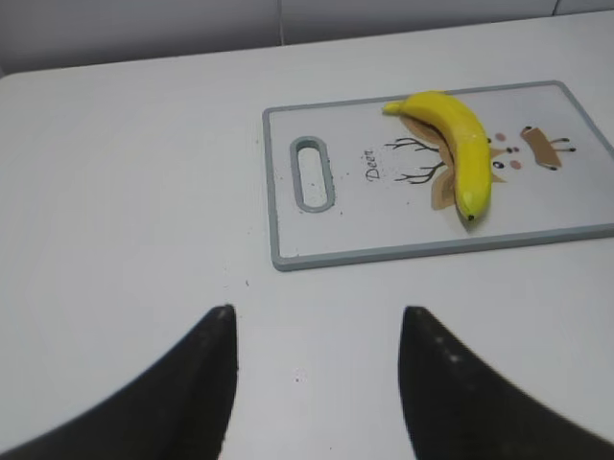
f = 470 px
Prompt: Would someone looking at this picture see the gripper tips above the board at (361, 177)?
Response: No.

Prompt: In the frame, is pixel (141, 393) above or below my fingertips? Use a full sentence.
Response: Pixel (141, 393) appears below the fingertips in the frame.

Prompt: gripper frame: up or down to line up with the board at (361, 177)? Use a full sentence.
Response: In the gripper's own frame, pointing straight at the board at (361, 177) requires the gripper to move down.

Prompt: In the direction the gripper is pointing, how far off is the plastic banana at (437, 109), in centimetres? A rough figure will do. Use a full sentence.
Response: Counting only the direction the gripper points, the plastic banana at (437, 109) is ahead of the jaw tips by 40 centimetres.

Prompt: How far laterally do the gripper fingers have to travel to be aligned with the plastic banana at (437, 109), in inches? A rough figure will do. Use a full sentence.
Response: The left/right gap between the gripper fingers and the plastic banana at (437, 109) measures 5 inches right.

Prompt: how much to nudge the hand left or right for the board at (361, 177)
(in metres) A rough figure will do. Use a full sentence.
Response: The left-right offset of the board at (361, 177) with respect to the end effector is 0.05 metres right.

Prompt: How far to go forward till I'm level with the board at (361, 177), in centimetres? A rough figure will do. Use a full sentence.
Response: The gripper's remaining advance to be level with the board at (361, 177) is 36 centimetres.

